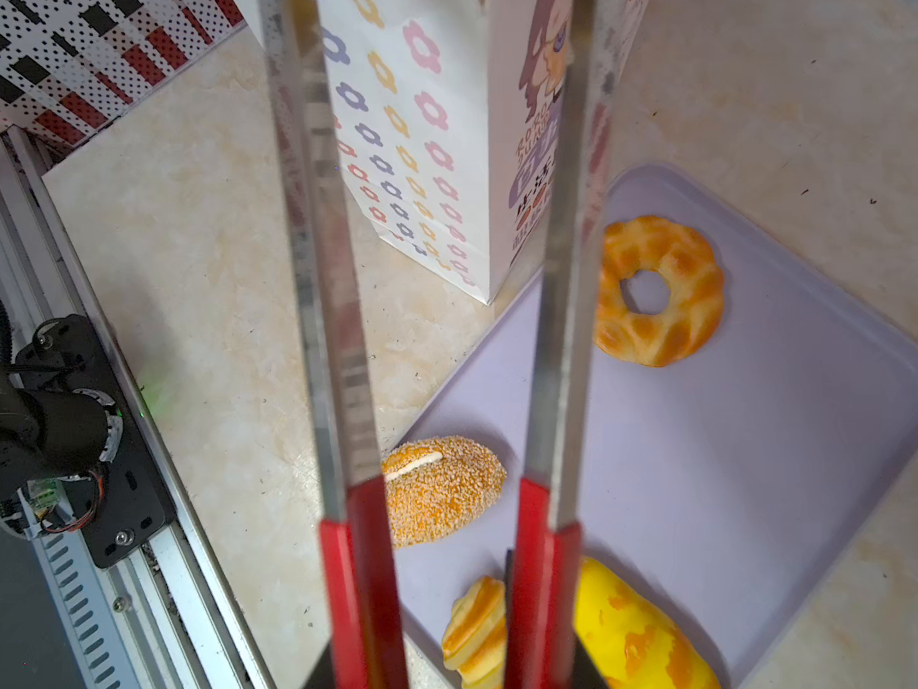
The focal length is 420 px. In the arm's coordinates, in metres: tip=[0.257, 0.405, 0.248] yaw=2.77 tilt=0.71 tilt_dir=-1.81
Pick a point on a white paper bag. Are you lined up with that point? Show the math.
White paper bag: at (444, 57)
Where the gripper would land if lowered straight down: (478, 502)
Error right in the image: about 0.000 m
Error up in the image: about 0.129 m
Image right, in the arm's axes = (cos(yaw), sin(yaw)) = (cos(2.77), sin(2.77)) = (-0.932, 0.363)
Image up, in the arm's axes = (-sin(yaw), cos(yaw)) = (-0.363, -0.932)
Move = error right * image right + error up * image up = 0.000 * (-0.932, 0.363) + 0.129 * (-0.363, -0.932) = (-0.047, -0.120) m
Goal = tip + move = (0.257, 0.405) + (-0.047, -0.120) = (0.210, 0.285) m
Length of the move = sqrt((-0.047)^2 + (-0.120)^2) = 0.129 m
Lined up (within 0.02 m)? 0.129 >= 0.02, so no
